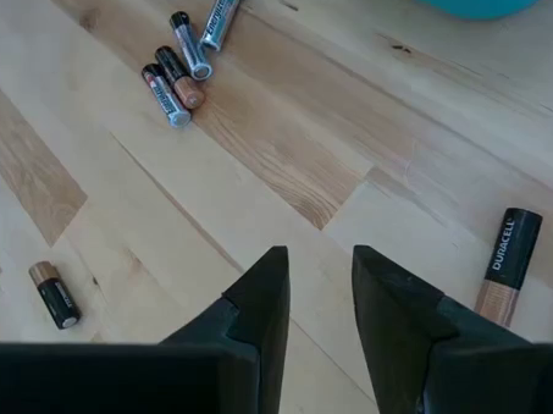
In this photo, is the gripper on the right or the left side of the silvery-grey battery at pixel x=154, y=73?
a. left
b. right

b.

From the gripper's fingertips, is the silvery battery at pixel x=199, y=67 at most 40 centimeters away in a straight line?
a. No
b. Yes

b.

